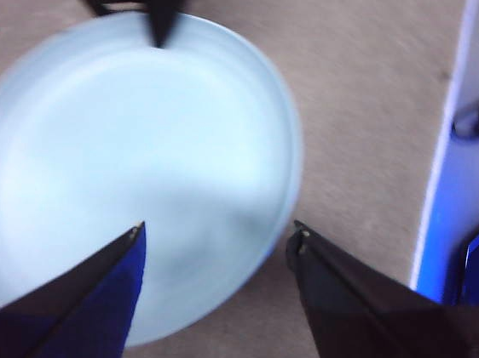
| remaining TCP advance to the plate at (x=128, y=166) | 11.2cm |
| lateral correction for the plate at (x=128, y=166) | left |
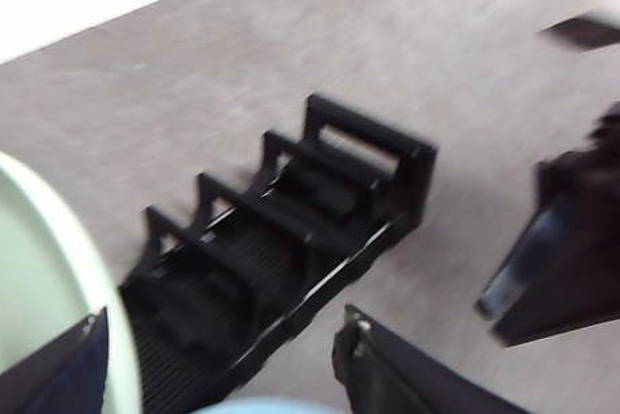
| remaining TCP advance to the long black plate rack at (x=323, y=204) | 33.3cm |
| lateral correction for the long black plate rack at (x=323, y=204) | right |
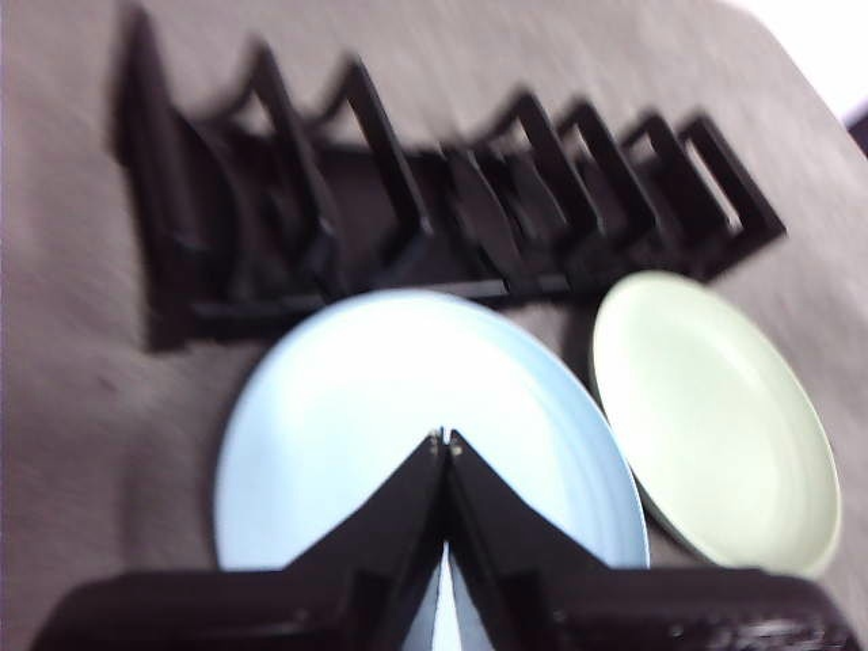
| remaining TCP advance to the blue plate at (x=407, y=421) | 15.6cm |
| lateral correction for the blue plate at (x=407, y=421) | left |
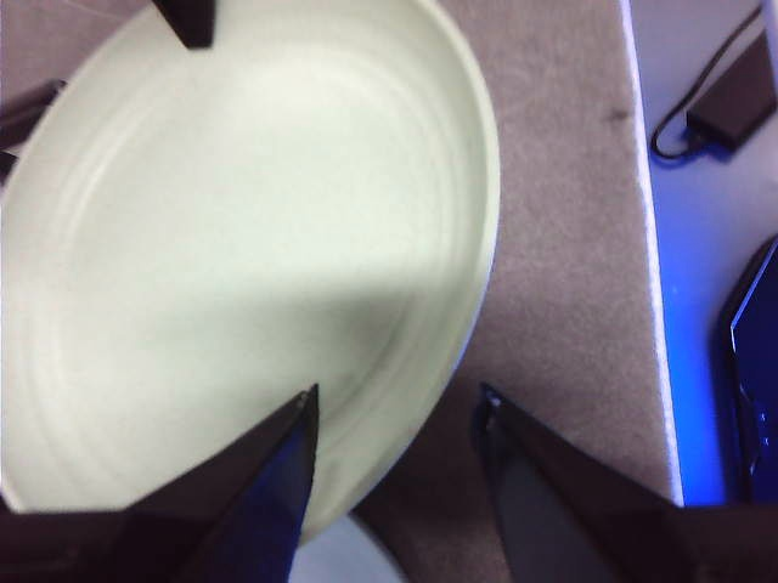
| remaining TCP advance to the plate at (x=243, y=243) | 9.1cm |
| lateral correction for the plate at (x=243, y=243) | left |
